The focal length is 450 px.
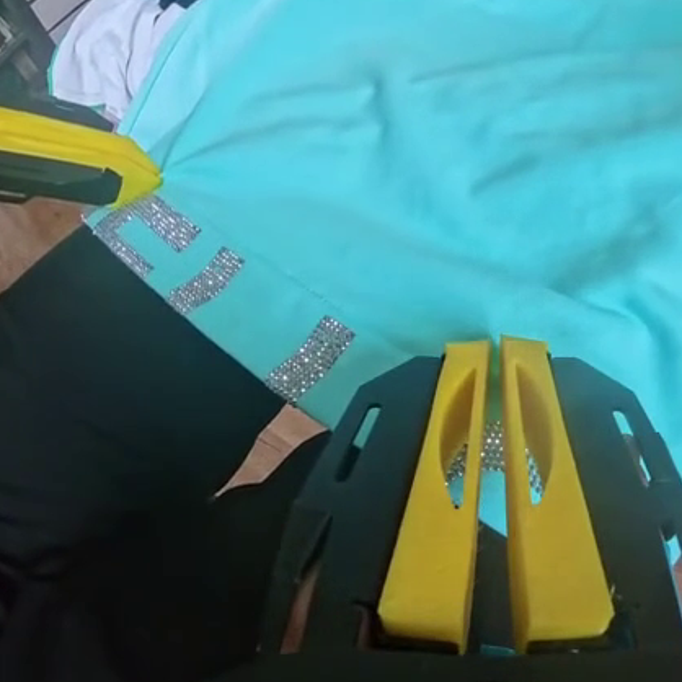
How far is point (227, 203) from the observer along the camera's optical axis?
0.311 metres

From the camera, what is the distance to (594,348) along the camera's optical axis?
208 mm

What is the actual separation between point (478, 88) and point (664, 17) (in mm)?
235

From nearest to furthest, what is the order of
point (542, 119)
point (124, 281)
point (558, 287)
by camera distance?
point (558, 287), point (542, 119), point (124, 281)

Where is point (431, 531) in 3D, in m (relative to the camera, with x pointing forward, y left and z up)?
(0.070, -0.013, -0.031)

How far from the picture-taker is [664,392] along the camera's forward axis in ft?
0.636

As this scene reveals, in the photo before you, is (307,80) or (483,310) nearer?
(483,310)

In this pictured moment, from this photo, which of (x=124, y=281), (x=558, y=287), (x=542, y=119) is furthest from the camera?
(x=124, y=281)

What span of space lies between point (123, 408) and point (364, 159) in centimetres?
22.5

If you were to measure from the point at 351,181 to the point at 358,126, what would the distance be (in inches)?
2.14

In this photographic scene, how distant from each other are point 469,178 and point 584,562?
261 mm

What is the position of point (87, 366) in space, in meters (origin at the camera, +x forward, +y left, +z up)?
(0.291, 0.171, -0.016)

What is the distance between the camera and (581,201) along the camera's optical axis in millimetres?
235

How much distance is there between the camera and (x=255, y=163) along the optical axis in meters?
0.321

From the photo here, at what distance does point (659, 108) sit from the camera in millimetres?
239

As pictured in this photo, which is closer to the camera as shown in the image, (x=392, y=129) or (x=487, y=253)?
(x=487, y=253)

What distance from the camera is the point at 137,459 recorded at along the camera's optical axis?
27.7 cm

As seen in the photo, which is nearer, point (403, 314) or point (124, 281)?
point (403, 314)

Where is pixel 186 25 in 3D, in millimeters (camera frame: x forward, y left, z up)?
(417, 186, 320)

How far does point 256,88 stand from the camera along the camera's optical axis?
0.365 m

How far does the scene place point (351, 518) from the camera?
0.248ft

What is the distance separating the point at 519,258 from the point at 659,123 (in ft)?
0.455

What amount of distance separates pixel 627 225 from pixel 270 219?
22.1cm
